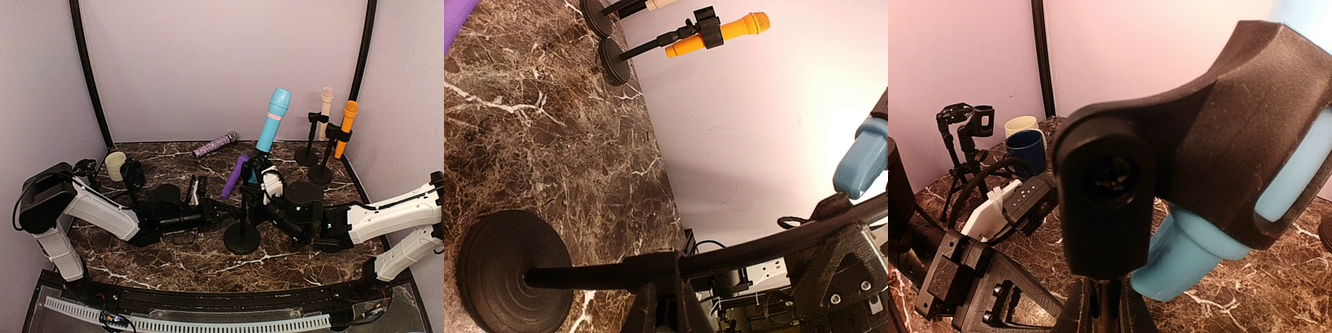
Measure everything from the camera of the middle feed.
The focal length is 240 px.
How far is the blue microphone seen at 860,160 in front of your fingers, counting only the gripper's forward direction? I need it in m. approx. 0.021 meters
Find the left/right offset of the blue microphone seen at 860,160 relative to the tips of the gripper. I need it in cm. right by 9.7 centimeters
